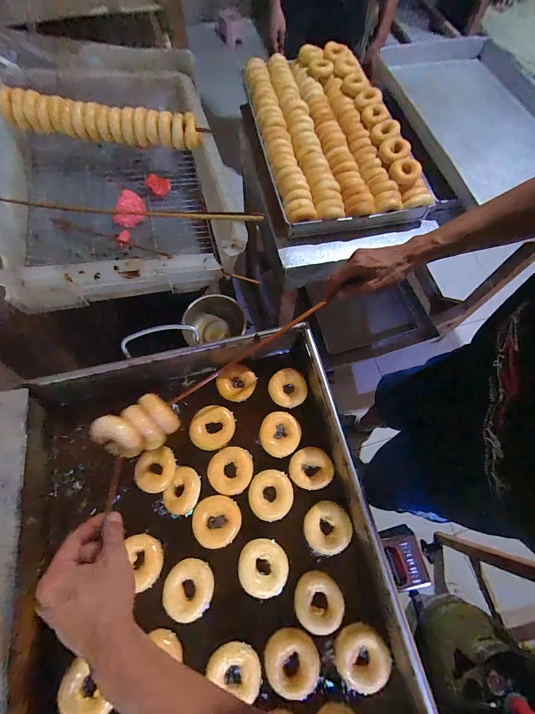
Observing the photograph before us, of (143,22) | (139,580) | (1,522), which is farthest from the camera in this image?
(143,22)

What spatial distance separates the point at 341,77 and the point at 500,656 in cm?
161.5

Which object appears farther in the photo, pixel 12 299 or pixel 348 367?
pixel 348 367

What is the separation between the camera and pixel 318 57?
88.8 cm

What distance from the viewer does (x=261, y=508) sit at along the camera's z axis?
1.576ft

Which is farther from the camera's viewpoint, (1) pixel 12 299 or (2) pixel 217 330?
(2) pixel 217 330

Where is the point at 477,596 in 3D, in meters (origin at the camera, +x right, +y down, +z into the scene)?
(0.730, 0.831, 1.039)

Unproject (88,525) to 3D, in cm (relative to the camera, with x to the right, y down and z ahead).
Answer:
(-18.9, 17.9, 31.7)

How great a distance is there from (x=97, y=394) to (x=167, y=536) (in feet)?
0.926

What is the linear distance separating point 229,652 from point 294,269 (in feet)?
2.300

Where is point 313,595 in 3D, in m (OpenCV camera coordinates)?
(0.068, 0.351, 0.441)

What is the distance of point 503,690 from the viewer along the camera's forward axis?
2.267 feet

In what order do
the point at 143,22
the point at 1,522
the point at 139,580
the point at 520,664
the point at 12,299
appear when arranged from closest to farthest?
the point at 1,522 < the point at 139,580 < the point at 12,299 < the point at 520,664 < the point at 143,22

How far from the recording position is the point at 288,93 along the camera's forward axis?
0.863 metres

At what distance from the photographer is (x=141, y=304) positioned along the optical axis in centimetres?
84.3

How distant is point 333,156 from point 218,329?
1.891 feet

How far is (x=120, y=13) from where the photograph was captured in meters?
1.061

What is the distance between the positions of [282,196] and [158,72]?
501 millimetres

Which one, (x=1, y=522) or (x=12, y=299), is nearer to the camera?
(x=1, y=522)

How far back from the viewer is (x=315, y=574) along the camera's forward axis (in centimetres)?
45.3

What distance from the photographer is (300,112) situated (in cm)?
82.8

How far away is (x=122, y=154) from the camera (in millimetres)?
758

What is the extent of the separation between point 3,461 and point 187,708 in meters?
0.385
